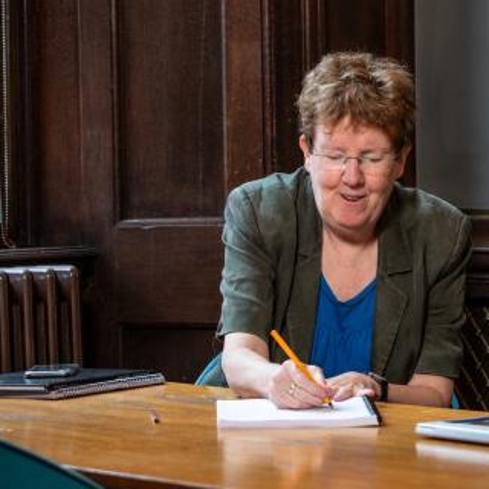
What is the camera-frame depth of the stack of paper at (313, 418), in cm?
265.6
